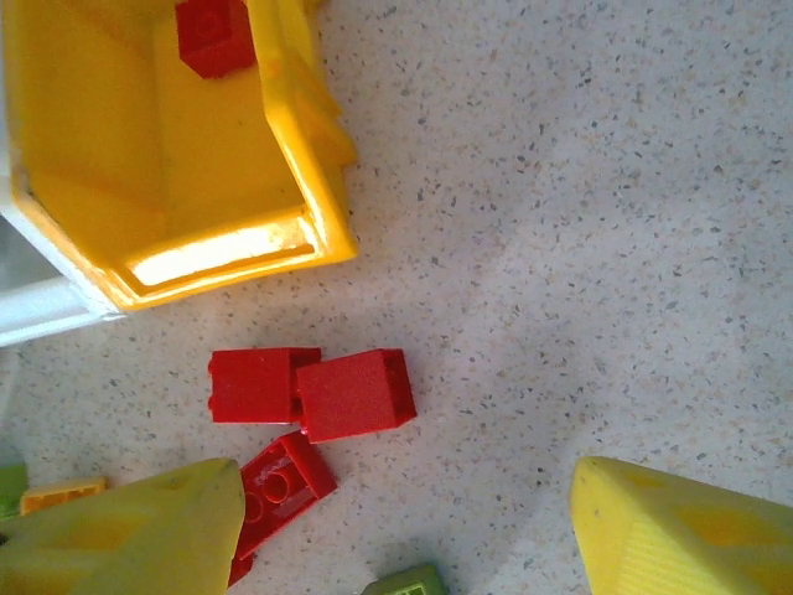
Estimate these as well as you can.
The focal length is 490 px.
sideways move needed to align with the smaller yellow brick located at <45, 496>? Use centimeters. left: 17.4 cm
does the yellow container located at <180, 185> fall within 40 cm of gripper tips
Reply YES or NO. YES
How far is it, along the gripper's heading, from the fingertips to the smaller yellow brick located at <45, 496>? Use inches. roughly 3.9 in
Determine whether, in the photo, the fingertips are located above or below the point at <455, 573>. above
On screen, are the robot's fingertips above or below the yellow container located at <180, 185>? below
